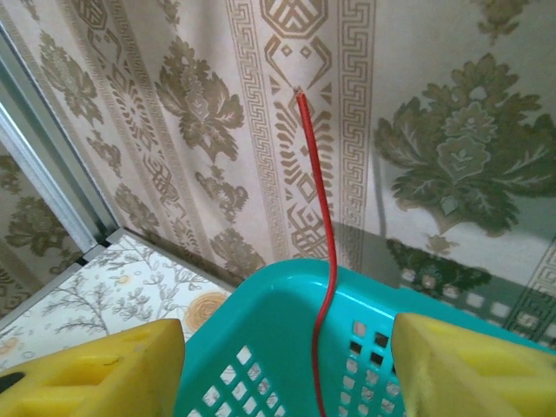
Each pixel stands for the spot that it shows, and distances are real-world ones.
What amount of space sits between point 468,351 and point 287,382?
0.456ft

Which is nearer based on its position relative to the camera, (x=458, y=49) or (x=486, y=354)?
(x=486, y=354)

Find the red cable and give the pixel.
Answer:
[333, 251]

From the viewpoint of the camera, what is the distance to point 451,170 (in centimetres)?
13.2

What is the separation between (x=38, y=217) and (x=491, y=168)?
412 millimetres

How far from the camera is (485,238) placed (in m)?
0.14

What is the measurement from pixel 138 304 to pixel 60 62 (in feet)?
0.66

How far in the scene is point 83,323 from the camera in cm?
27.9

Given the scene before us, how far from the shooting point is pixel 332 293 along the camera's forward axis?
0.15 metres

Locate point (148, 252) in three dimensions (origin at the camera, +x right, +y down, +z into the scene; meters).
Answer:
(-0.131, 0.043, 0.336)

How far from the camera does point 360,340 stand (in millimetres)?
156

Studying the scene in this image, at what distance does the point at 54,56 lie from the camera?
0.834 ft

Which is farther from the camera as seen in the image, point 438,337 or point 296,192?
point 296,192

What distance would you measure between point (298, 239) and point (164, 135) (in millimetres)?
117

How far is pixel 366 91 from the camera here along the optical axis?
0.434ft

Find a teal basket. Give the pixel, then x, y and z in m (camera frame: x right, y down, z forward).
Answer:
[261,300], at (-0.009, 0.042, 0.158)

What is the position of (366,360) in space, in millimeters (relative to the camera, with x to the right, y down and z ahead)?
(41, 73, 161)

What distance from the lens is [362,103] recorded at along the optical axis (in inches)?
5.37

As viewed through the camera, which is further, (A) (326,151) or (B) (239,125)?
(B) (239,125)
